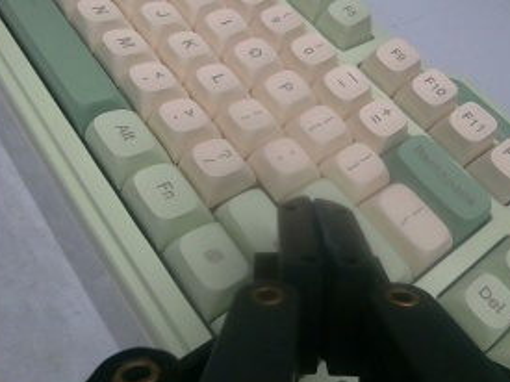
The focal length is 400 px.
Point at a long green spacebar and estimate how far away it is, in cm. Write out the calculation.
Pixel: (86, 93)
Endpoints: (37, 69), (81, 40)
Span in pixels = √((81 − 37)² + (69 − 40)²) = 53 px
True span ≈ 1.7 cm
Distance = focal length × true span ÷ span in pixels = 400 × 1.7 ÷ 53 = 12.8 cm
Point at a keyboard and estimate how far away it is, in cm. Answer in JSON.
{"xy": [208, 108], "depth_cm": 13.2}
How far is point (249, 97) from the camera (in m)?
0.138
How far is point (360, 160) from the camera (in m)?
0.129
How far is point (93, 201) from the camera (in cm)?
11.4
